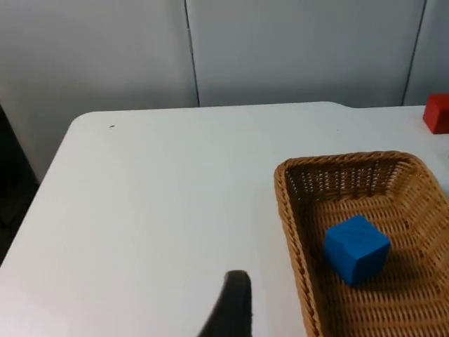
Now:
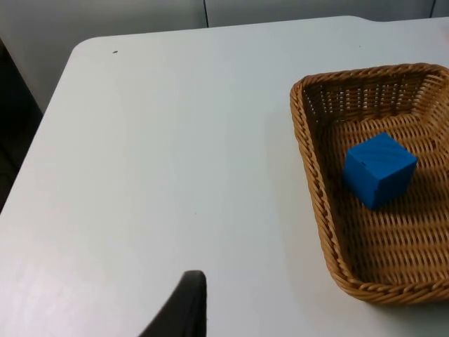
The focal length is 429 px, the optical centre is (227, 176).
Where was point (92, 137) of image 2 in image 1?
[86, 209]
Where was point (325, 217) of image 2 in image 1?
[307, 294]
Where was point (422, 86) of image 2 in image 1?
[394, 171]
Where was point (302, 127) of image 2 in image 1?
[285, 206]
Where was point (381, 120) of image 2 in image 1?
[357, 200]
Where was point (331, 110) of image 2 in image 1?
[312, 189]
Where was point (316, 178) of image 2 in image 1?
[298, 256]
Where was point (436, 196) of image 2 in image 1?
[409, 275]
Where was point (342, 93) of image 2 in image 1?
[321, 174]
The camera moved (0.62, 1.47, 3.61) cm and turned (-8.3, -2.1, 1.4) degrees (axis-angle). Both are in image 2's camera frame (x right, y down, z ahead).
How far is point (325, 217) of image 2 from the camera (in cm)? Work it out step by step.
Same point in image 1: (307, 294)
Lens distortion: small
With the camera's turn undone = (307, 294) rotated by (8.3, 2.1, -1.4) degrees = (323, 228)
Shift in y = 228 - 217 = 11 px
Pixels from centre = 228 - 176 = 52 px
Depth = (focal length * move down - pixels from centre * move ahead) / shift = (429 * 1.47 - 52 * 3.61) / 11 = (630.63 - 187.72) / 11 = 442.91 / 11 = 40.3 cm
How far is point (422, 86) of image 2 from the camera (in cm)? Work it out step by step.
Same point in image 1: (394, 171)
Lens distortion: small
With the camera's turn undone = (394, 171) rotated by (8.3, 2.1, -1.4) degrees = (414, 103)
Shift in y = 103 - 86 = 17 px
Pixels from centre = 103 - 176 = -73 px
Depth = (focal length * move down - pixels from centre * move ahead) / shift = (429 * 1.47 - (-73) * 3.61) / 17 = (630.63 - (-263.53)) / 17 = 894.16 / 17 = 52.6 cm
